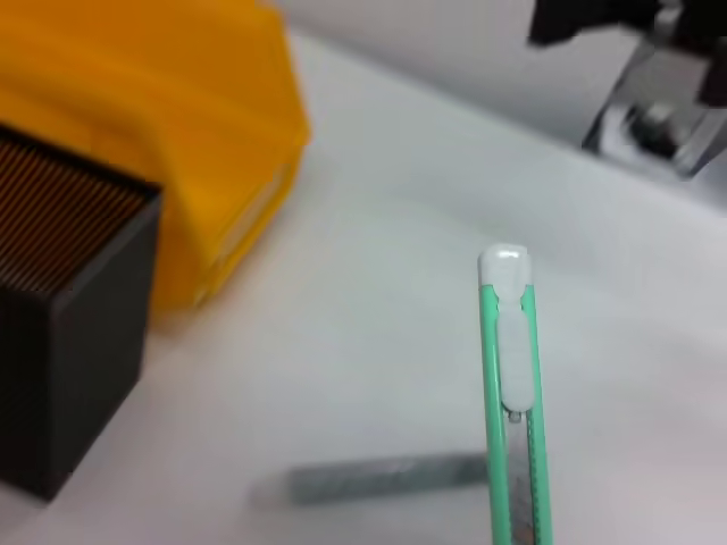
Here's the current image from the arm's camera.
From the camera, how far is the pen holder seen at (57, 295)?
(a) 0.205 metres
(b) 0.107 metres

(a)

Say the depth of point (492, 186).
(a) 0.864 metres
(b) 0.540 metres

(b)

camera to point (107, 24) distance pls
(a) 0.390 metres
(b) 0.557 metres

(a)

Determine whether the trash can seen at (149, 148) is positioned at a distance of less than 0.51 metres from the camera.
(a) Yes
(b) No

(a)

Find the depth of point (698, 338).
(a) 0.465 metres
(b) 0.928 metres
(c) 1.851 metres
(d) 3.693 metres

(a)

